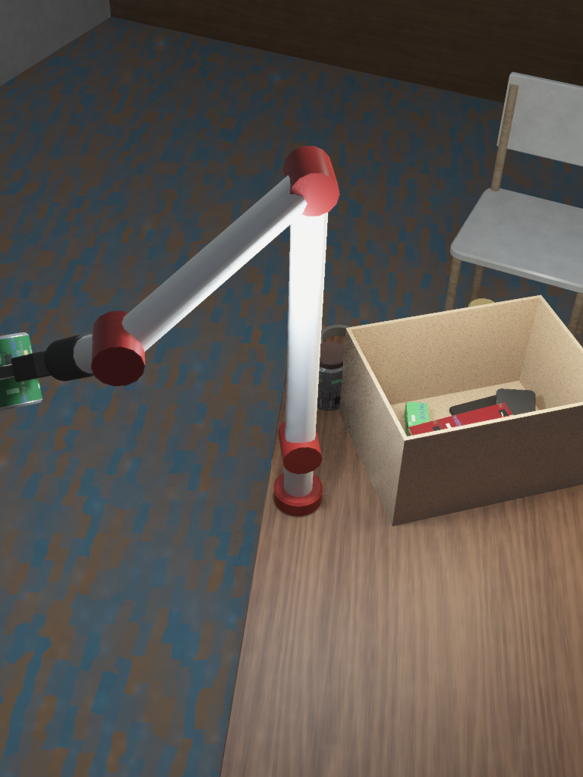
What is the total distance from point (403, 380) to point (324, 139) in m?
2.629

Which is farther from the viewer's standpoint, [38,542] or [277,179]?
[277,179]

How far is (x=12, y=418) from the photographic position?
295.6 centimetres

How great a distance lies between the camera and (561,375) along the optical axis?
5.992ft

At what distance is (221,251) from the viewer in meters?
1.256

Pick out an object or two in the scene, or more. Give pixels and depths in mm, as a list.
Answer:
- jar (330,375): 1856 mm

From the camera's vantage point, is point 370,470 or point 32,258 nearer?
point 370,470

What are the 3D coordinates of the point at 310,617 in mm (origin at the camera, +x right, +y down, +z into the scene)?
(32, 375, 1570)

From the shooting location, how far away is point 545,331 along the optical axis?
185.6cm

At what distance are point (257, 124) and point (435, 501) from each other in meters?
3.056

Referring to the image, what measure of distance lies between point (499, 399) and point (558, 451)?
0.691 feet

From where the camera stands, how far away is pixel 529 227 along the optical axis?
9.737ft

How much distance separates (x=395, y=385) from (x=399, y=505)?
12.23 inches

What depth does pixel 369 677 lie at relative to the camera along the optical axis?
1.492m

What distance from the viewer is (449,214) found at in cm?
386.2

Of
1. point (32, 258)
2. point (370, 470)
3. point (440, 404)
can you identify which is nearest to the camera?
point (370, 470)

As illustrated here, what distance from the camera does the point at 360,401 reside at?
1764mm

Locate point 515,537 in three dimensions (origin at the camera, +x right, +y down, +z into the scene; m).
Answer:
(0.398, 0.264, 1.701)
